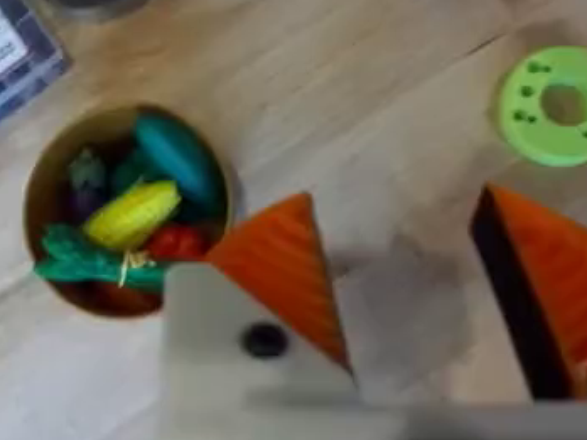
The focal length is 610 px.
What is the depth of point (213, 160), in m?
0.411
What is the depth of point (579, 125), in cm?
45.4
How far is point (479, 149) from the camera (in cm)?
47.4
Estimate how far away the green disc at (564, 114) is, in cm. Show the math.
Actual size ≈ 9.2 cm
Edge pixels: (564, 48), (564, 166)
Apparent size = 166 − 48 = 118 px
Distance from the camera = focal length × actual size / apparent size = 610 × 9.2 / 118 = 47.6 cm
